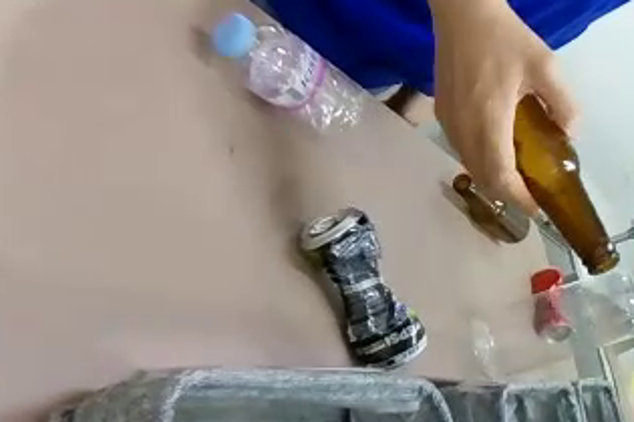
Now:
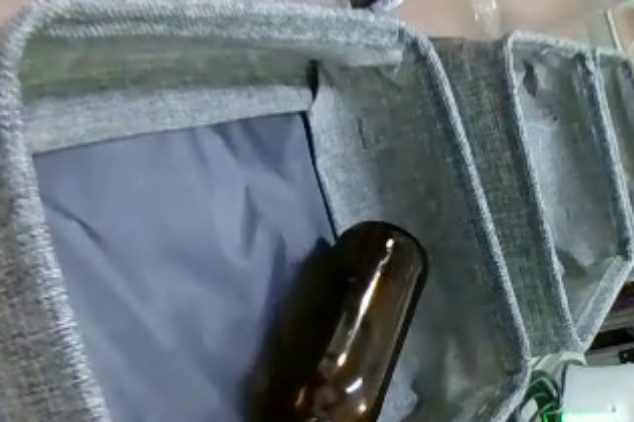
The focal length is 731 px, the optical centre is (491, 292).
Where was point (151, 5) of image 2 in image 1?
[254, 379]
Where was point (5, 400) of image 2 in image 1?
out of view
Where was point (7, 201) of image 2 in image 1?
out of view
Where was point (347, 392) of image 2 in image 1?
out of view
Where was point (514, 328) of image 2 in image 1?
out of view
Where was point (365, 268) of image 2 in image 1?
out of view
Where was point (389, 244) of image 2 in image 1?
out of view
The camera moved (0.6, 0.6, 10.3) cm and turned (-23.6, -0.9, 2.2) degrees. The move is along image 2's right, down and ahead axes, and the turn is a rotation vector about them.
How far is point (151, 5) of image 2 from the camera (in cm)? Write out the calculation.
Match in image 1: (254, 379)
Lens distortion: too large to triangulate
Depth: about 20.6 cm
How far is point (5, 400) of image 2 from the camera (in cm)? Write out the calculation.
Match in image 1: out of view, so can't triangulate
Depth: about 18.3 cm
